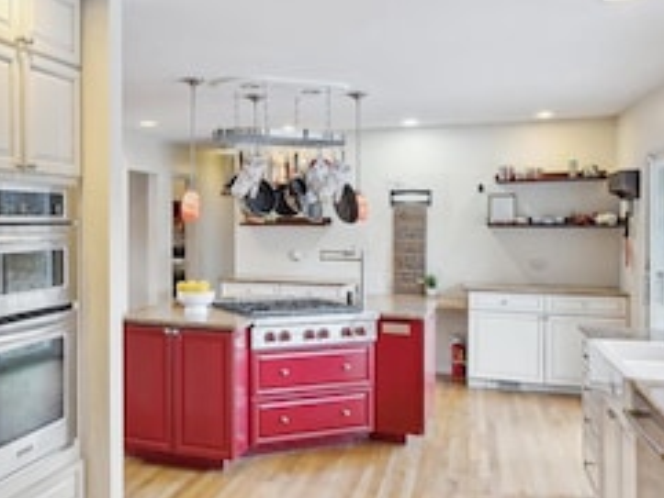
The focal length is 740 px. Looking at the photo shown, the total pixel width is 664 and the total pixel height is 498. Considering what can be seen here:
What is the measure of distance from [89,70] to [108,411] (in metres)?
1.36

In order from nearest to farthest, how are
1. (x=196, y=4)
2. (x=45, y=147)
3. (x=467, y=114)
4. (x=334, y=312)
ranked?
(x=45, y=147) < (x=196, y=4) < (x=334, y=312) < (x=467, y=114)

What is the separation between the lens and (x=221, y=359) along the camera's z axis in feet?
14.0

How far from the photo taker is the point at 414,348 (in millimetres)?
5006

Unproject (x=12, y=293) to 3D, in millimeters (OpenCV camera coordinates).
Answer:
(-1070, 147, 2314)

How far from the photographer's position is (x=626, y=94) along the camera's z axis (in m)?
5.77

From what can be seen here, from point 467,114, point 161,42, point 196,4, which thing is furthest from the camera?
point 467,114

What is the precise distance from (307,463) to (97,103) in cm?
272

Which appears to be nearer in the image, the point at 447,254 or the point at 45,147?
the point at 45,147

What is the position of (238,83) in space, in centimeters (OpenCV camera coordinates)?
(-65, -108, 483)

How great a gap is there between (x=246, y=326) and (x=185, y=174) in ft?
13.8

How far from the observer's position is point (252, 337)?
450 cm

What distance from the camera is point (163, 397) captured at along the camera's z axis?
14.2 feet

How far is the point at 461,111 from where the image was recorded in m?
6.33

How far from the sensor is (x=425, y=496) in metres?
4.10

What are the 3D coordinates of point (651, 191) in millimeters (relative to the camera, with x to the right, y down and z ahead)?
(2169, -407, 5842)

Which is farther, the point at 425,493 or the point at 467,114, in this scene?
the point at 467,114

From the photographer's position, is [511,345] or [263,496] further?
[511,345]

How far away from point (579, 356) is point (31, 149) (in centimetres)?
527

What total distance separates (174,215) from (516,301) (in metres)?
3.74

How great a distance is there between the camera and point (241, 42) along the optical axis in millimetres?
3769

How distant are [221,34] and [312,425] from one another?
251 cm

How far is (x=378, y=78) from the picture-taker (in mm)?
4835
